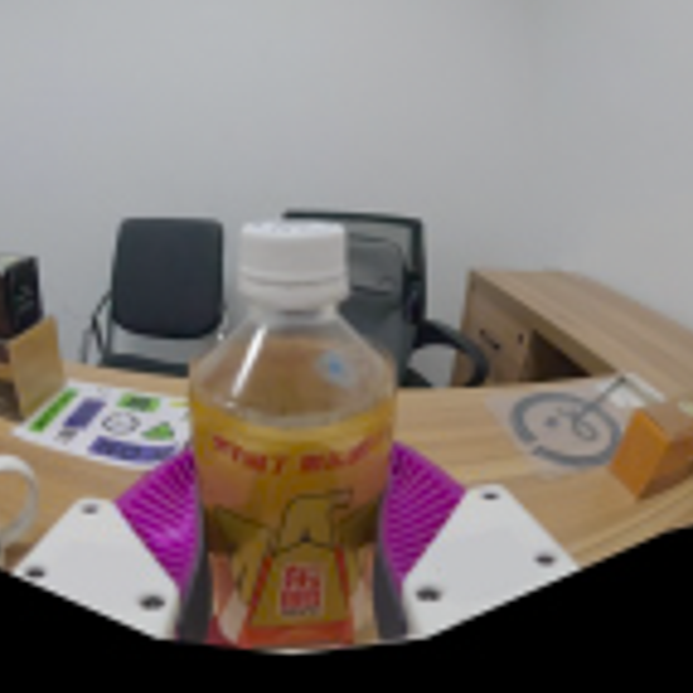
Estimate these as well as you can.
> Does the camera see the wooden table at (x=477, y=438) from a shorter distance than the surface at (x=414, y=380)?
yep
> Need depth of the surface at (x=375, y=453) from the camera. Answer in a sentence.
Looking through the camera, the surface at (x=375, y=453) is about 10.2 centimetres away.
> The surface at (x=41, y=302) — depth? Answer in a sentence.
Measured from the camera, the surface at (x=41, y=302) is 37.5 centimetres away.
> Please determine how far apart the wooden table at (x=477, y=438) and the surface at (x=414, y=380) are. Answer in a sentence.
Taking depth into account, the wooden table at (x=477, y=438) and the surface at (x=414, y=380) are 77.6 centimetres apart.
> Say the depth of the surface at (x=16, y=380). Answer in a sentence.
Along the camera's viewing axis, the surface at (x=16, y=380) is 33.2 centimetres out.
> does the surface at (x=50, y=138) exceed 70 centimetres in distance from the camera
yep
